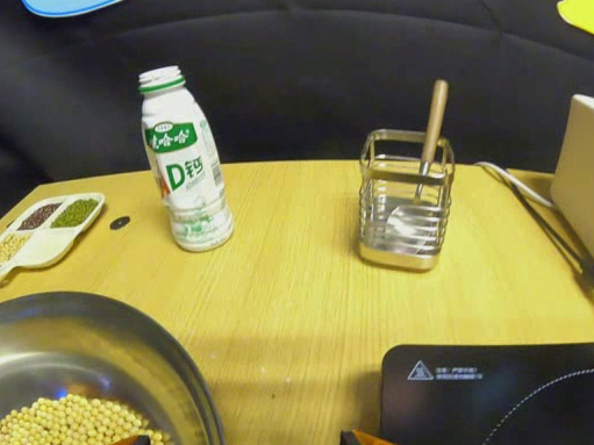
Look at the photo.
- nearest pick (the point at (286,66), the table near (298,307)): the table near (298,307)
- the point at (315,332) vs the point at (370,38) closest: the point at (315,332)
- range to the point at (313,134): 65.0 cm
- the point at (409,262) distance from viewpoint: 31.6 cm
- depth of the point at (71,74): 55.3 cm
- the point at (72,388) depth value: 20.0 cm
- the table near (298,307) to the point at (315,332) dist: 3.3 cm
